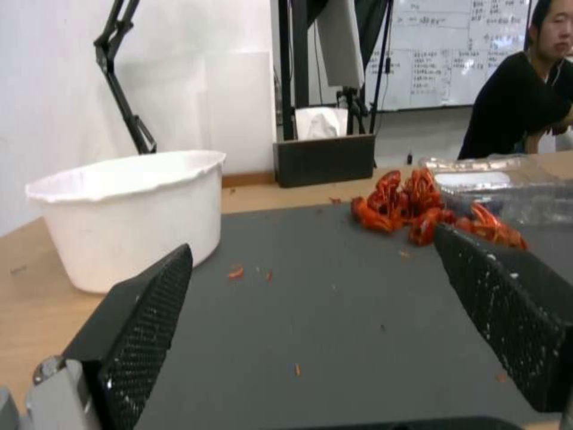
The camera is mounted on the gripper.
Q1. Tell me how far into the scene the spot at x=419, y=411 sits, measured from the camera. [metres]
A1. I'd say 0.175 m.

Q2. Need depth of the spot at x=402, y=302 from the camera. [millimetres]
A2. I'd estimate 267 mm.

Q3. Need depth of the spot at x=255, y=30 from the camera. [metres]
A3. Maybe 0.681 m.

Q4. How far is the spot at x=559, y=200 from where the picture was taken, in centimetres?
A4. I'd say 42.4 cm.

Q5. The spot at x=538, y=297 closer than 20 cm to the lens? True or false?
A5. true

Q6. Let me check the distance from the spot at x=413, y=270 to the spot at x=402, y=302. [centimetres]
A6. It comes to 6.1 cm.

